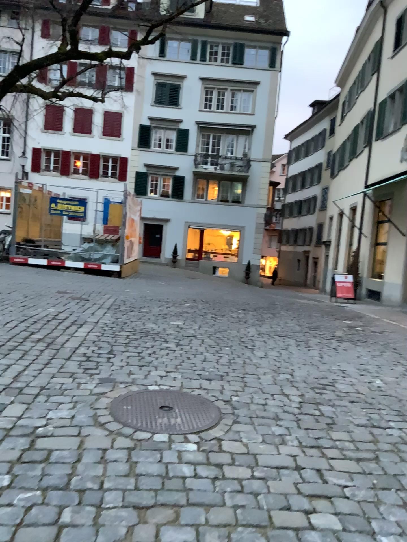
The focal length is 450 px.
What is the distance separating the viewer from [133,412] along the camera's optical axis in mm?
2998

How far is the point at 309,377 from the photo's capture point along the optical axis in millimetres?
4242

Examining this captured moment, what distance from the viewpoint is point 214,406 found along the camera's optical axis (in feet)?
10.6

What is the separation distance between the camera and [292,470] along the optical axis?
96.8 inches

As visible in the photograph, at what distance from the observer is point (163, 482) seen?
2.22 m

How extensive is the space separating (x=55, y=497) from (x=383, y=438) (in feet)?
6.95

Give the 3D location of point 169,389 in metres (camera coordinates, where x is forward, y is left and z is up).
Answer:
(3.53, 0.26, -0.98)

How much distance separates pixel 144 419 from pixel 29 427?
2.28 ft

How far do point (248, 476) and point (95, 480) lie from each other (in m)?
0.78

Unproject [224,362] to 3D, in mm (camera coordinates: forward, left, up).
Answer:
(4516, -221, -977)

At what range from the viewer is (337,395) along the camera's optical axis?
3766mm

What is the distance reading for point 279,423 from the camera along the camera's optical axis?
10.1ft

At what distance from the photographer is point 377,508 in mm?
2201

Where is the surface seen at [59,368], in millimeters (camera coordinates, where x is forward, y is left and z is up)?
(3816, 1218, -879)

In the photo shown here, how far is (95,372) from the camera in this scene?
3.79 metres
